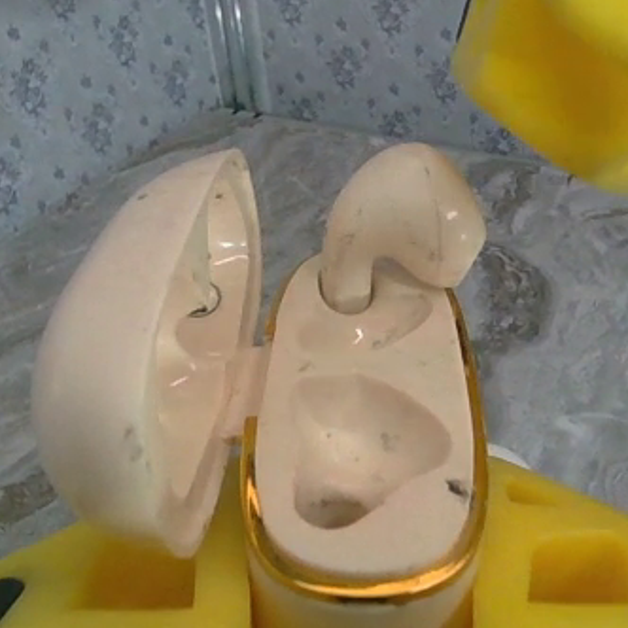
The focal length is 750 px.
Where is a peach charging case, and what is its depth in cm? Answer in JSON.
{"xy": [350, 411], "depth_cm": 7.2}
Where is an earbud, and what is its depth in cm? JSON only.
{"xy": [405, 209], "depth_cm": 7.9}
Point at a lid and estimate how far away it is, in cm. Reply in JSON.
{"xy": [144, 369], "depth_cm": 6.0}
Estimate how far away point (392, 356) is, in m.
0.07
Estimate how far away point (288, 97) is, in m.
0.85
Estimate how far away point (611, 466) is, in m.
0.38
